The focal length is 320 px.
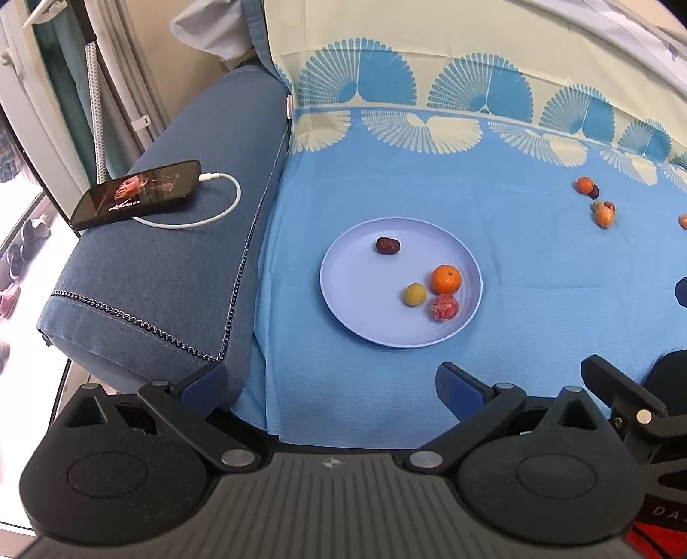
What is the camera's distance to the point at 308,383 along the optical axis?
13.05 inches

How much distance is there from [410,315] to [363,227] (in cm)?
14.2

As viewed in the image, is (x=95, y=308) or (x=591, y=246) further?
(x=591, y=246)

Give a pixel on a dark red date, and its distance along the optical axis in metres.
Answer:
(387, 245), 0.417 metres

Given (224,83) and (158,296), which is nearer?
(158,296)

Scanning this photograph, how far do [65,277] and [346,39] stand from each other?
2.187 ft

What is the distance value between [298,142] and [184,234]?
1.414 feet

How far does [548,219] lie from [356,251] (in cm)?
34.4

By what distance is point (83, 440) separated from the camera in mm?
50

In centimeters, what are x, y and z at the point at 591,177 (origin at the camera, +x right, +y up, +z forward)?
(57.0, 24.0, 50.4)

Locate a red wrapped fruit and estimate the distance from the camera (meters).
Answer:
(445, 308), 0.345 meters

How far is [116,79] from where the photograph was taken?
1.682 feet

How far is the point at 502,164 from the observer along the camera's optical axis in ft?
1.778

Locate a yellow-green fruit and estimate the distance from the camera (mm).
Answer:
(414,296), 366 mm

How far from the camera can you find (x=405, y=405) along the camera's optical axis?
0.311 meters

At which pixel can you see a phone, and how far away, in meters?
(138,194), 0.291 meters

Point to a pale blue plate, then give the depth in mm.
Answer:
(357, 301), 385 mm

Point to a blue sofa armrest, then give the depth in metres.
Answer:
(172, 267), 0.273 metres

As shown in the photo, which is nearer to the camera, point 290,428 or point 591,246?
point 290,428

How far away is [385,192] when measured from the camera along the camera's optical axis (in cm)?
51.7

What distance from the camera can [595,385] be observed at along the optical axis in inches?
4.34

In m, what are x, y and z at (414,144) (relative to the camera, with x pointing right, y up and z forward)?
(0.164, 0.291, 0.596)

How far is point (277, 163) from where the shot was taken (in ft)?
1.806
